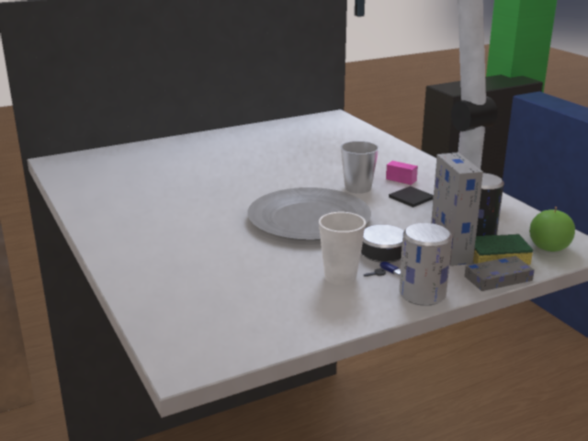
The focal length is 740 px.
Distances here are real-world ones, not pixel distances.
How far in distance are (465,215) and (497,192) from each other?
8.9 cm

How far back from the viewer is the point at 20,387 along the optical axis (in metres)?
2.30

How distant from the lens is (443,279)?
1137 millimetres

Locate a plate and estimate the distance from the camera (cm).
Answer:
(302, 210), 145.9 cm

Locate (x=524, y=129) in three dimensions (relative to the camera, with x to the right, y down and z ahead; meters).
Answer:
(0.845, -0.335, 2.733)

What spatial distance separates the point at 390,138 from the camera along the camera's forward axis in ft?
6.11

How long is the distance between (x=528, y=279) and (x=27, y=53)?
115.8cm

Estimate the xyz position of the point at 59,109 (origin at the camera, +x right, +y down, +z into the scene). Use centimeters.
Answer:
(-54.2, -25.6, 172.0)

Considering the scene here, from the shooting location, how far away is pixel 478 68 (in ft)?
4.73

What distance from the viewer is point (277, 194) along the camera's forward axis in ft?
4.94

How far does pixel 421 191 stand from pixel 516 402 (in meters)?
1.12

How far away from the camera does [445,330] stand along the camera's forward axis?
271.0 centimetres

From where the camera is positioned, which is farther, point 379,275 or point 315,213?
point 315,213

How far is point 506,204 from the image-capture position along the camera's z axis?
1.50 metres

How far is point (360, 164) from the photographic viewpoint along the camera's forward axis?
1510 millimetres

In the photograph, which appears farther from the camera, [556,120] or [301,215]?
[556,120]

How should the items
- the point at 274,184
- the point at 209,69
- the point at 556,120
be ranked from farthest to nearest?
the point at 556,120, the point at 209,69, the point at 274,184

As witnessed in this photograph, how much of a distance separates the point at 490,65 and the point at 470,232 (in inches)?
91.51
